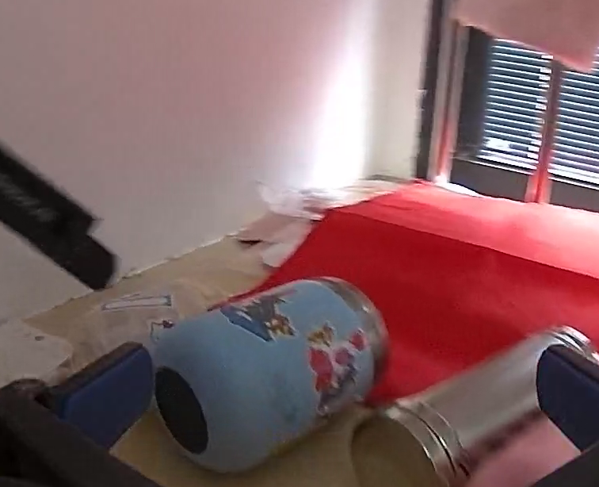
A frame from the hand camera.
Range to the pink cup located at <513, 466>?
roughly 208 mm
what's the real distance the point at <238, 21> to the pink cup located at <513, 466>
roughly 477 mm
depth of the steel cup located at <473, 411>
roughly 257 mm
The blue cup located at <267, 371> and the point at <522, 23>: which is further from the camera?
the point at <522, 23>
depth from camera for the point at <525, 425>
roughly 255 mm
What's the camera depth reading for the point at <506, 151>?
roughly 748 mm
